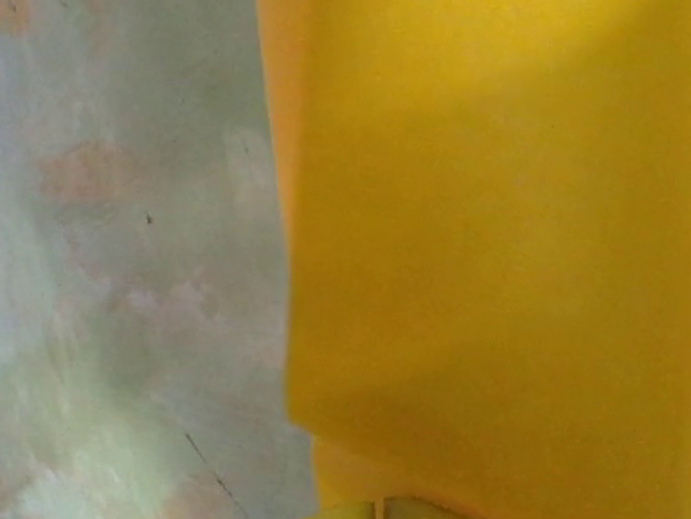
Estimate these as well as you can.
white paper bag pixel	no white paper bag in this image
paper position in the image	508,186
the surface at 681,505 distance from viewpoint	6.0 centimetres
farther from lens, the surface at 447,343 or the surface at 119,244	the surface at 119,244
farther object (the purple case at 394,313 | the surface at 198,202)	no purple case in view
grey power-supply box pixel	not found
